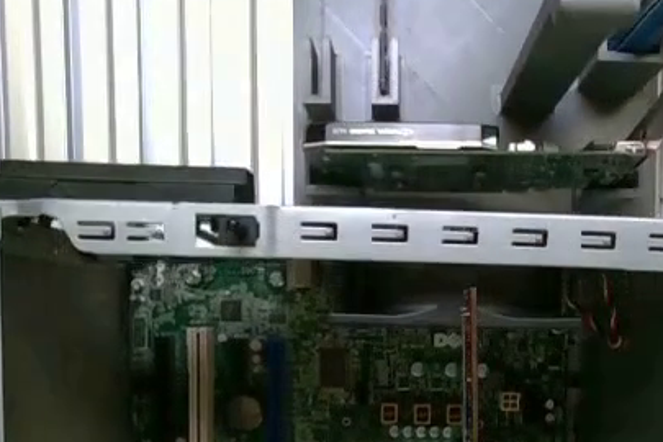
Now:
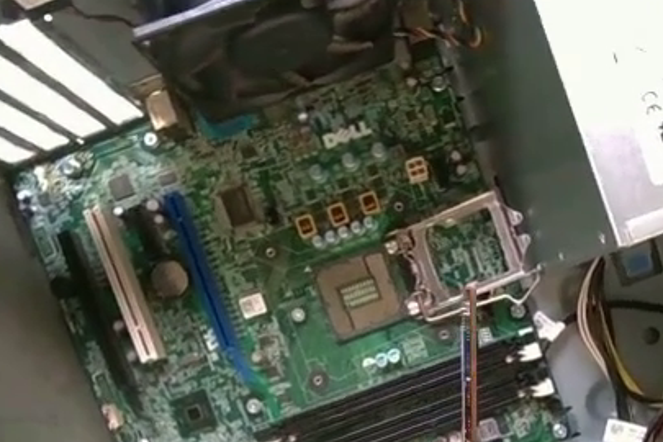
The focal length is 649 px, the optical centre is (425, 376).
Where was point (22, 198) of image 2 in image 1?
[135, 287]
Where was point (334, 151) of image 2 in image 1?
[440, 351]
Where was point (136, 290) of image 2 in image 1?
[210, 414]
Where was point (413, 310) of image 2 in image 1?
out of view
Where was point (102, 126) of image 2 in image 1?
[238, 255]
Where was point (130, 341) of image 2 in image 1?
out of view
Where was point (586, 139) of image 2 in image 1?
out of view
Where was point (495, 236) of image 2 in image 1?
out of view
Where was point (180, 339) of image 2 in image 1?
out of view
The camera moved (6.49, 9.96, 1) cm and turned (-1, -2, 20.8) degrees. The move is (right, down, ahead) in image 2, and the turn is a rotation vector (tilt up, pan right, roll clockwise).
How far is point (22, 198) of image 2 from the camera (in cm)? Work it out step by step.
Match in image 1: (135, 287)
Lens distortion: small
Corrected for the turn = (135, 287) rotated by (1, 2, -20.8) degrees = (147, 380)
Parallax in y = 380 - 198 = 182 px
Pixels from centre = 380 - 376 = 4 px
Depth = (focal length * move down - pixels from centre * move ahead) / parallax = (649 * 9.96 - 4 * 1) / 182 = (6464.04 - 4) / 182 = 6460.04 / 182 = 35.5 cm
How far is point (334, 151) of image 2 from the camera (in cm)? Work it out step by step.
Match in image 1: (440, 351)
Lens distortion: small
Corrected for the turn = (440, 351) rotated by (1, 2, -20.8) degrees = (450, 332)
Parallax in y = 332 - 151 = 181 px
Pixels from centre = 332 - 376 = -44 px
Depth = (focal length * move down - pixels from centre * move ahead) / parallax = (649 * 9.96 - (-44) * 1) / 181 = (6464.04 - (-44)) / 181 = 6508.04 / 181 = 36.0 cm
